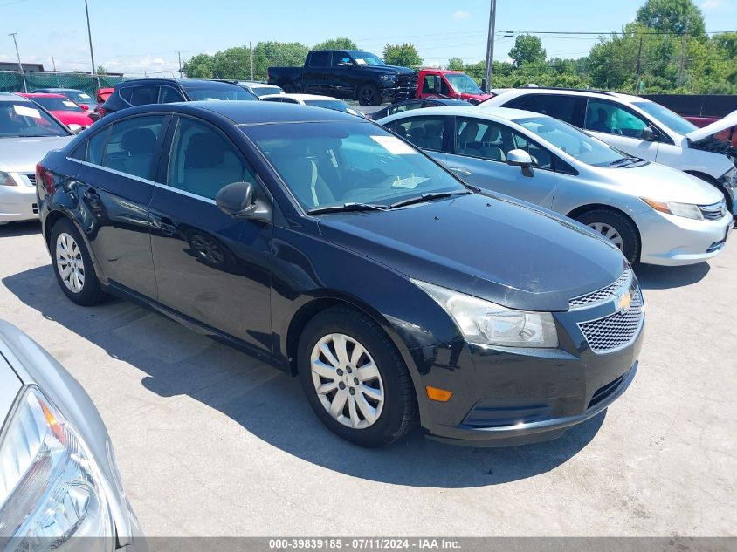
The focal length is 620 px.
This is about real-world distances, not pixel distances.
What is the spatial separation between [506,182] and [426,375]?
4.07m

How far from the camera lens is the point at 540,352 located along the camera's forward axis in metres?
2.75

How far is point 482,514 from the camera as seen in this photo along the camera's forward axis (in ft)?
8.99

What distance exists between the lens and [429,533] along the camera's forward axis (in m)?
2.61

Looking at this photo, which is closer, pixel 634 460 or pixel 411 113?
pixel 634 460

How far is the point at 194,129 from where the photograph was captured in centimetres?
395

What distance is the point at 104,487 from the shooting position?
1.76 meters

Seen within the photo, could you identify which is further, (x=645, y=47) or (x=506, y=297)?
(x=645, y=47)

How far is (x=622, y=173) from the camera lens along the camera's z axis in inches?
242

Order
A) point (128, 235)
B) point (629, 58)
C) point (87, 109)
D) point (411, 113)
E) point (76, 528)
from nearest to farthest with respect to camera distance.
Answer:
point (76, 528) → point (128, 235) → point (411, 113) → point (87, 109) → point (629, 58)

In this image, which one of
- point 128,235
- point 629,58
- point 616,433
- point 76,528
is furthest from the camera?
point 629,58

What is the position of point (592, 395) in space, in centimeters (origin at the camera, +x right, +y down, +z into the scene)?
(105, 56, 291)

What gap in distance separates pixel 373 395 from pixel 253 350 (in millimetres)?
906

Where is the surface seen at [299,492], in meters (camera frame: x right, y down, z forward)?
(-0.32, 1.00, 2.85)

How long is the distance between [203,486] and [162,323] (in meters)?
2.11

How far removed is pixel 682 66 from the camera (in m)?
71.6

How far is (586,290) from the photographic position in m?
3.00

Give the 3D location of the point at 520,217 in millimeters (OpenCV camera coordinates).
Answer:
(920, -355, 3753)

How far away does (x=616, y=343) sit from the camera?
3.00 metres

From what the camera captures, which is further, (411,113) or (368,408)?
(411,113)

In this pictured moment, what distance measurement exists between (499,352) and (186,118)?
2.58 meters

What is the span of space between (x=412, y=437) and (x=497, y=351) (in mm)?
868

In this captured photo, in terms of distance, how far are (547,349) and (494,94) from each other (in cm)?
813
